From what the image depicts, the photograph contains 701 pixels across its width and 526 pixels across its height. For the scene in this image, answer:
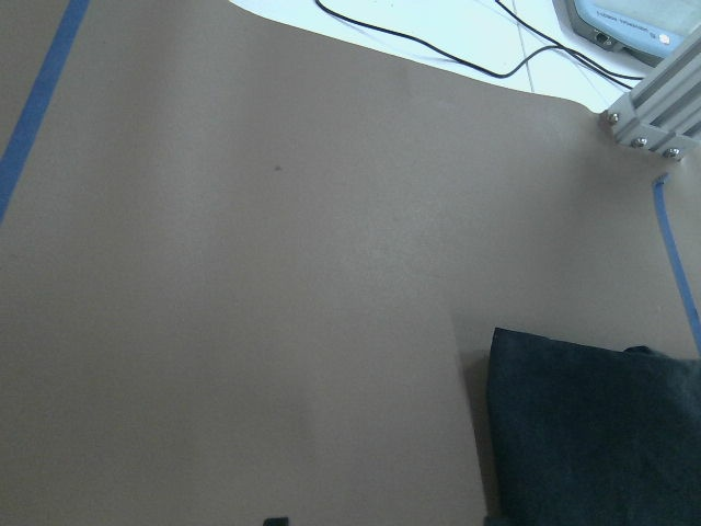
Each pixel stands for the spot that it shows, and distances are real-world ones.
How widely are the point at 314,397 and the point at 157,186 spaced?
0.127 meters

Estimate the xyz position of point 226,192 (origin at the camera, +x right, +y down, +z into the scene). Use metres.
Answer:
(-0.064, -0.038, 0.261)

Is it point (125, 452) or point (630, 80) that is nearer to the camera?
point (125, 452)

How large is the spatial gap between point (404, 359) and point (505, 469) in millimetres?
68

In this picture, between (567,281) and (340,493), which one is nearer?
(340,493)

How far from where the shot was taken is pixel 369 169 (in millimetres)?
299

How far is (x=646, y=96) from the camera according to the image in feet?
1.172

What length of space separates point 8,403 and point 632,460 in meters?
0.289

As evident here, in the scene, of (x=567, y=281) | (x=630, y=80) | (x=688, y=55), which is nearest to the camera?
(x=567, y=281)

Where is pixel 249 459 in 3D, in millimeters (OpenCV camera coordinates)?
(-42, 79, 208)

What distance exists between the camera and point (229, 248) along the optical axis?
9.77 inches

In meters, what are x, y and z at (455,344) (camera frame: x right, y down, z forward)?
(0.054, 0.041, 0.264)

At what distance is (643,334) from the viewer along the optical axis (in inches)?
12.18

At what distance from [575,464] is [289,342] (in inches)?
6.05

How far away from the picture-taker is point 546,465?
0.246 m

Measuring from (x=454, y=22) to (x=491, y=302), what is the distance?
420 millimetres

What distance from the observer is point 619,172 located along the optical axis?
1.228 feet

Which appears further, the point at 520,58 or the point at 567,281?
the point at 520,58

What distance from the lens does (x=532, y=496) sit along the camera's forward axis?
0.235 m

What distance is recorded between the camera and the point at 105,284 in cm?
22.2

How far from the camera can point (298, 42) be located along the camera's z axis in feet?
1.077

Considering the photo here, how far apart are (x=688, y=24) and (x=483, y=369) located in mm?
707

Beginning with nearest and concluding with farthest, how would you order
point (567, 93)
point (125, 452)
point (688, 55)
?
point (125, 452) < point (688, 55) < point (567, 93)
